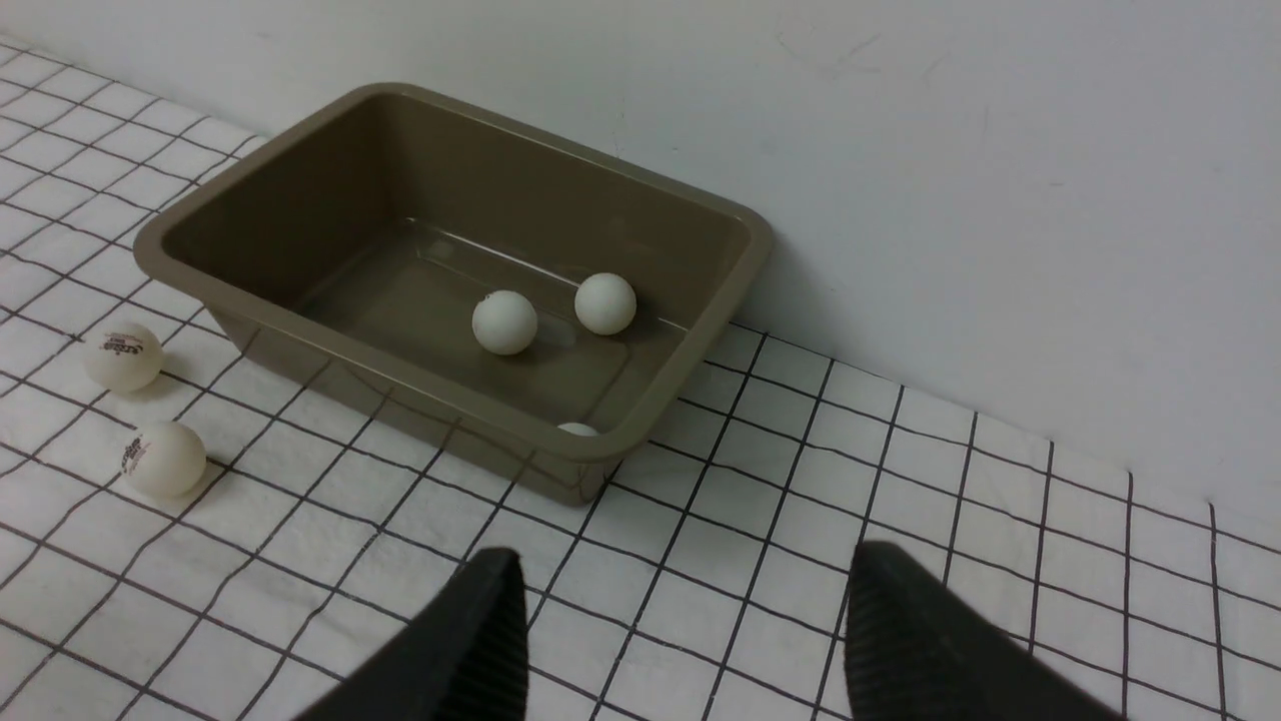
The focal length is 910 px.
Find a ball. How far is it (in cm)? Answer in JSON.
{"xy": [606, 296], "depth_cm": 56.9}
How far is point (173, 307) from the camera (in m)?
0.570
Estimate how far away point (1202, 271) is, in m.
0.463
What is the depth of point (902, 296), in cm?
55.1
